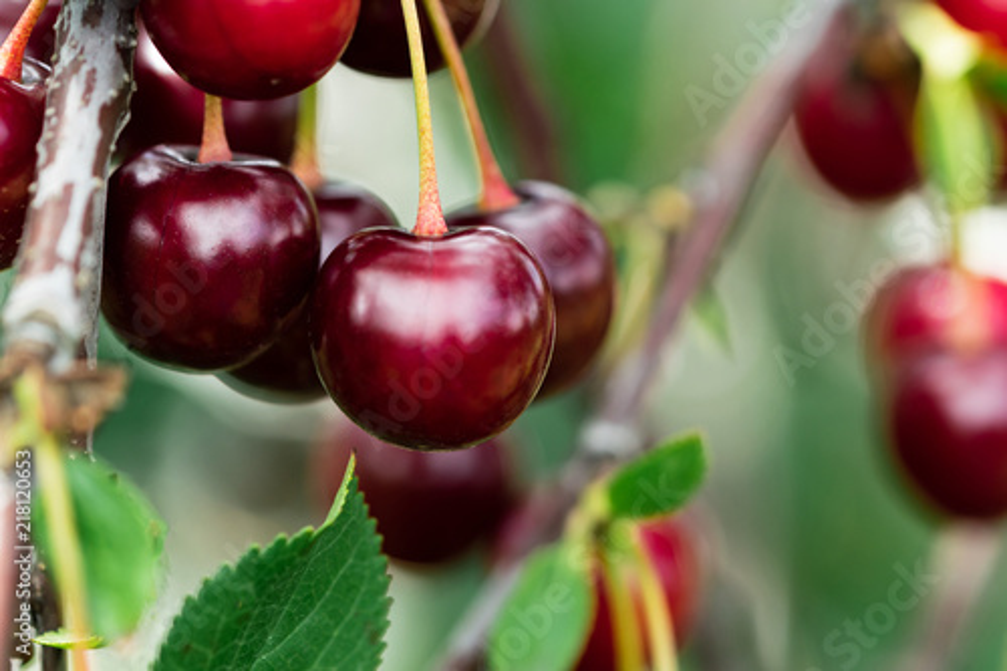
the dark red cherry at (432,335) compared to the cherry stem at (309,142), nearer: dark red cherry
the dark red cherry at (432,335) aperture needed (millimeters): 22
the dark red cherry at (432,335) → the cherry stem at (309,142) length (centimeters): 5.1
